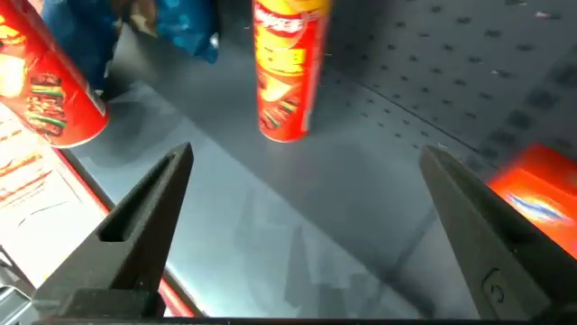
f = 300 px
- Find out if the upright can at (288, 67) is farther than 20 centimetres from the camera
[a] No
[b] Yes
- [b]
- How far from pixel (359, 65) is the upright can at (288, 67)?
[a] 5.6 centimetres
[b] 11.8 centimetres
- [b]
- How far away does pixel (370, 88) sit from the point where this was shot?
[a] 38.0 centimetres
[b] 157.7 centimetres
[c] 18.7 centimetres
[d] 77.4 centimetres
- [a]
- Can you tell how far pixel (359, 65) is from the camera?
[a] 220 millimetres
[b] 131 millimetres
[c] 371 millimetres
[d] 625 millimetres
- [c]
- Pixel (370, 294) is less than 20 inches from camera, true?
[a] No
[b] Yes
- [b]
